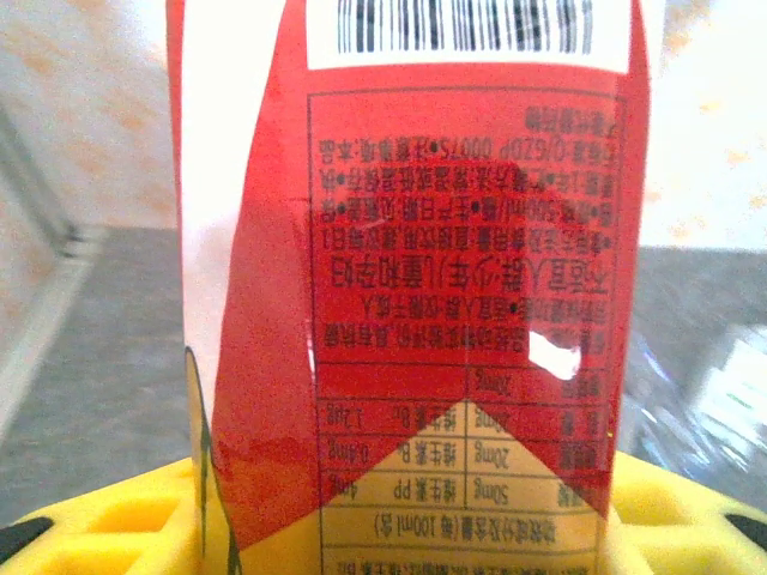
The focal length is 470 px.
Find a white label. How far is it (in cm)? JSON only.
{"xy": [350, 32], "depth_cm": 5.6}
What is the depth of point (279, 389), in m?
0.06
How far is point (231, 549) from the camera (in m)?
0.07
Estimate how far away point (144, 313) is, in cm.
54.3
